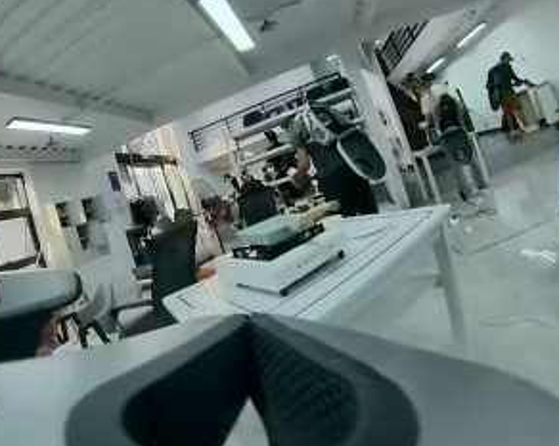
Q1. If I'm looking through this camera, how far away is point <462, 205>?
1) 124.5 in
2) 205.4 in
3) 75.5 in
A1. 1

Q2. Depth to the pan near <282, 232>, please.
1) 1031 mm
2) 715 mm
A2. 2

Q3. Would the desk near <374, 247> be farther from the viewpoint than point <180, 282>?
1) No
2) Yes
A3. 1

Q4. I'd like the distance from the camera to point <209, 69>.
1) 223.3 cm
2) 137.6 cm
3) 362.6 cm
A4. 3

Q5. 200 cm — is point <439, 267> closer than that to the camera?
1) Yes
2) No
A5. 1

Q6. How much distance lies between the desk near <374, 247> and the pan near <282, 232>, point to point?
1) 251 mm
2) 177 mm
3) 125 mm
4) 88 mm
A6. 1

